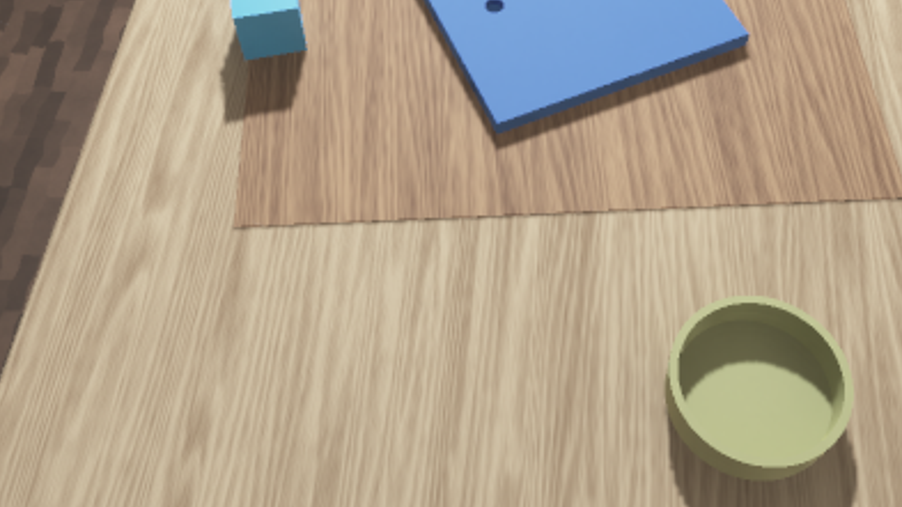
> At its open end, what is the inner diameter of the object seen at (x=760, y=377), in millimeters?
66 millimeters
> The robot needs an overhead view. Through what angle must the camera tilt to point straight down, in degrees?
29°
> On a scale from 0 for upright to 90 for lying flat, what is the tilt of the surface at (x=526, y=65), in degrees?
90°
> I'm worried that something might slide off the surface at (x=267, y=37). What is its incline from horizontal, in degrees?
90°
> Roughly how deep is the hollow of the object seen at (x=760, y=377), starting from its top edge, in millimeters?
15 millimeters
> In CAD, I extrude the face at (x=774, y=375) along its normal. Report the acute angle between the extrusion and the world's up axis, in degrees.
0°
